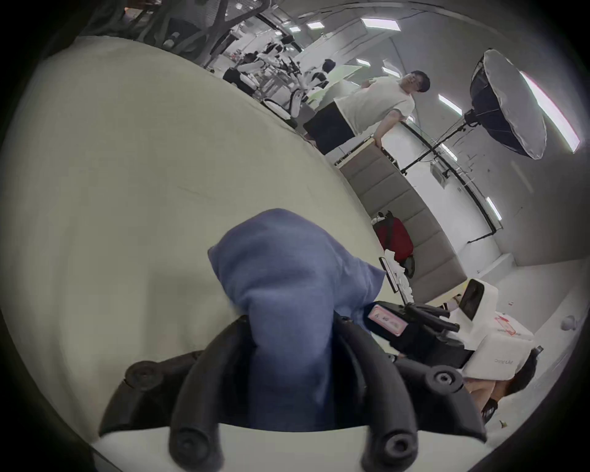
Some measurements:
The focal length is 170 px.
### How far does the camera sit from pixel (204,238)?
around 15.2 centimeters

### How far does the camera sit from pixel (168,269)?
around 11.1 centimeters

### How far does the camera sit from pixel (143,271)?
around 9.4 centimeters

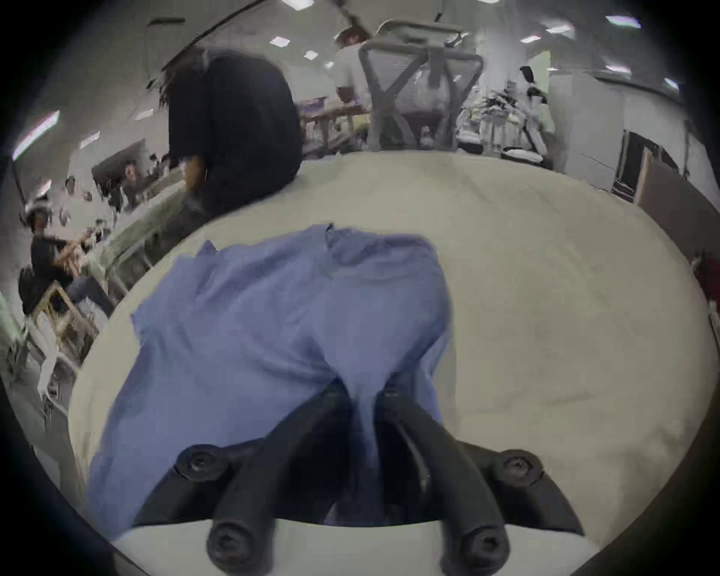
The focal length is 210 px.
### How far does the camera sit from pixel (296,358)?
around 14.4 centimeters

### How far does the camera sit from pixel (219,408)?
around 12.1 centimeters

### How far does the camera sit from pixel (239,368)?
around 14.2 centimeters

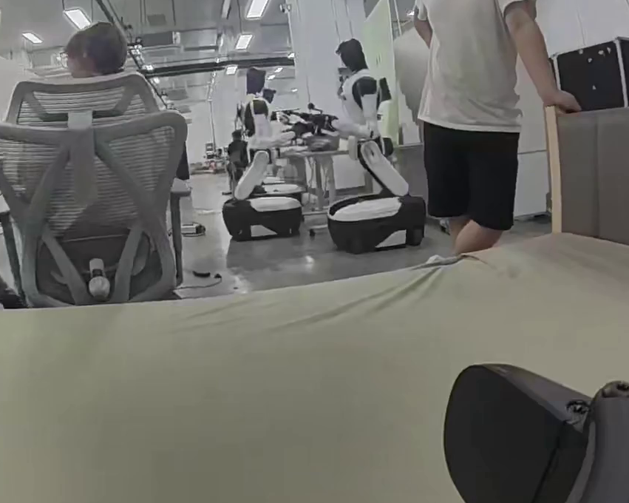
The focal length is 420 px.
### How far does the camera sit from pixel (32,241)?
around 93.0 centimeters

### How far does the camera sit from pixel (211,100)?
around 702.0 centimeters

### How far does the camera sit from pixel (264,441)?
around 48.0 centimeters

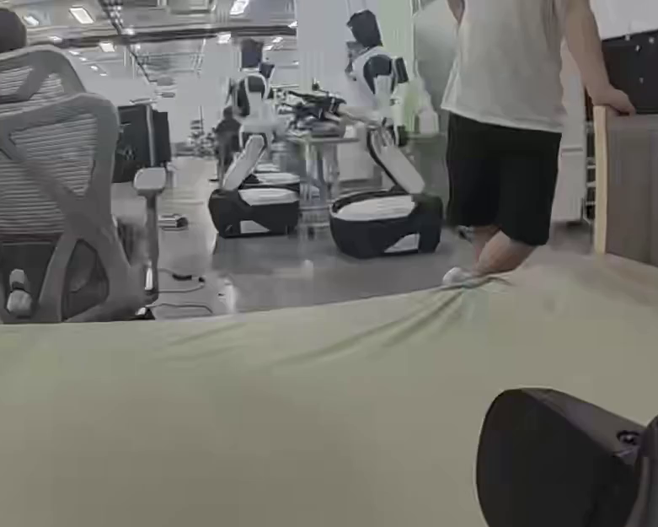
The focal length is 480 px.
### How far does the camera sit from pixel (479,176)?
around 155.5 centimeters

### How far does the camera sit from pixel (539,65)?
around 130.0 centimeters

### How far does the camera sit from pixel (346,1)?
around 533.3 centimeters

